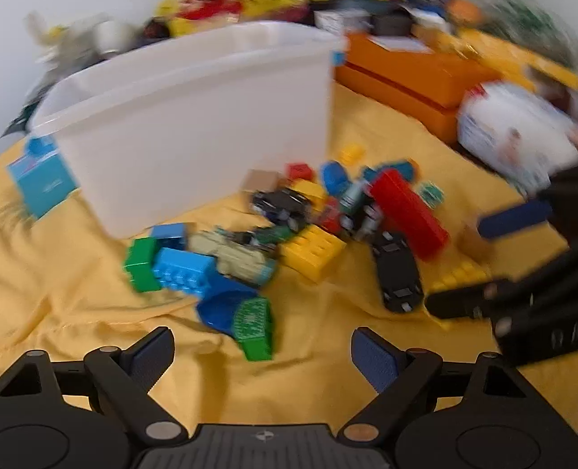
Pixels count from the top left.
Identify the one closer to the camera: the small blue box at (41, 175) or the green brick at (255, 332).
The green brick is closer to the camera.
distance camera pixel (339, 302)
Roughly 0.216 metres from the viewpoint.
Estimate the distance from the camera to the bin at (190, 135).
About 0.251 metres from the camera.
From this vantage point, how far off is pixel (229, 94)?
Approximately 0.242 metres.
